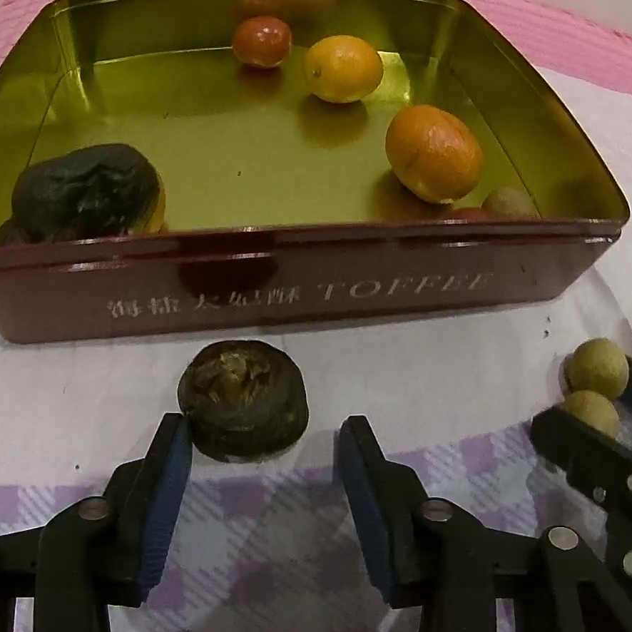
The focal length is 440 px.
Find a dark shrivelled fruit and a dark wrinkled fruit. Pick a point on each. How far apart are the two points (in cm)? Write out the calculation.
Dark shrivelled fruit: pixel (86, 193), depth ≈ 8.9 cm
Dark wrinkled fruit: pixel (243, 411), depth ≈ 11.1 cm
Offset in the image plane ≈ 6.2 cm
Depth offset = 11.1 - 8.9 = 2.2 cm
Total distance = sqrt(offset in the image plane^2 + depth offset^2) = sqrt(6.2^2 + 2.2^2) = 6.6 cm
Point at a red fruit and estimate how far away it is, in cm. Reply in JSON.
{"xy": [261, 41], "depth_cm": 19.0}
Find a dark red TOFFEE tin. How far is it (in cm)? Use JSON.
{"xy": [297, 297], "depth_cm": 12.7}
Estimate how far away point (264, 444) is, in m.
0.115
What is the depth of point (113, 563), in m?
0.064
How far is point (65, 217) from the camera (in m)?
0.089
